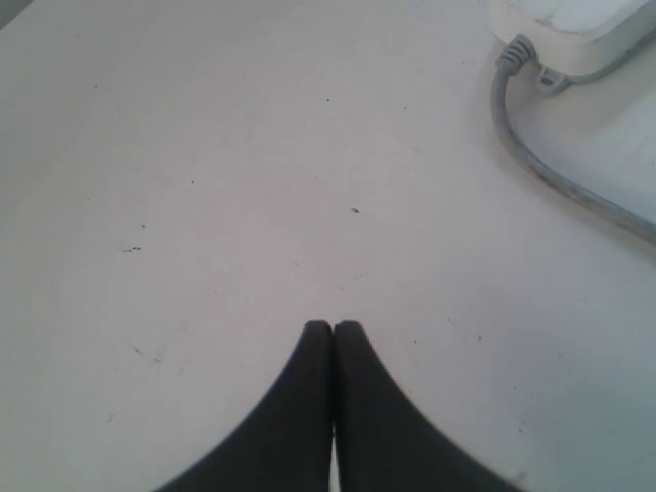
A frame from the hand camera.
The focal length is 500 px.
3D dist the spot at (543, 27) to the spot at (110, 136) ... 30.4 centimeters
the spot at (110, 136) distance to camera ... 38.3 centimeters
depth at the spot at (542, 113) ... 23.7 centimeters
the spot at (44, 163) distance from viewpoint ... 40.5 centimeters
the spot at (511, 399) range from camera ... 18.6 centimeters
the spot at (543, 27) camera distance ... 22.4 centimeters
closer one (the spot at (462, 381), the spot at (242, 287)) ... the spot at (462, 381)
